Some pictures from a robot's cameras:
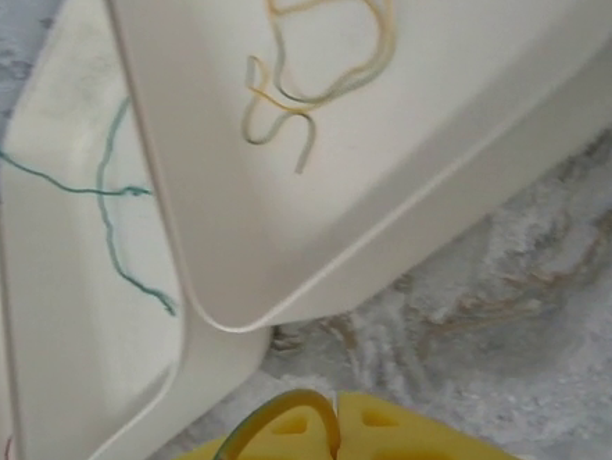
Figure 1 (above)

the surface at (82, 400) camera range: 47.7 cm
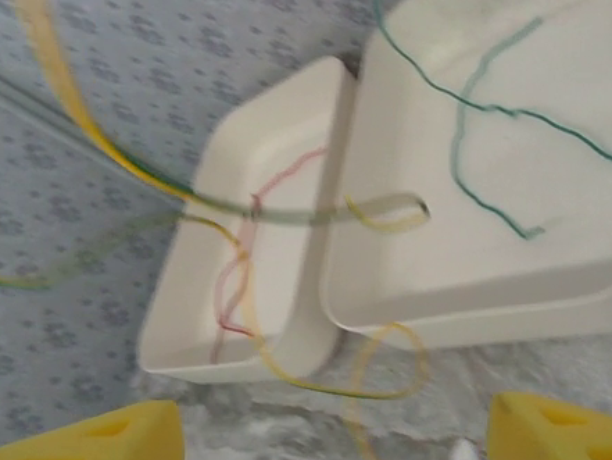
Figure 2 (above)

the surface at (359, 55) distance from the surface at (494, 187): 27.3 cm
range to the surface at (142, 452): 7.9 cm
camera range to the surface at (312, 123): 70.1 cm
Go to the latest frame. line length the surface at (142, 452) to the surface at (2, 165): 81.5 cm
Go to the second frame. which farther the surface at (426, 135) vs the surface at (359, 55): the surface at (359, 55)
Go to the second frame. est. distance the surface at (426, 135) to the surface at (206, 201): 31.7 cm
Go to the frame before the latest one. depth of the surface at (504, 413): 23.6 cm
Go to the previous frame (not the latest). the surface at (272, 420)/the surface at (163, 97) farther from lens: the surface at (163, 97)
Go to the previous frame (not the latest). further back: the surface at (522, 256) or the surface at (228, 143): the surface at (228, 143)
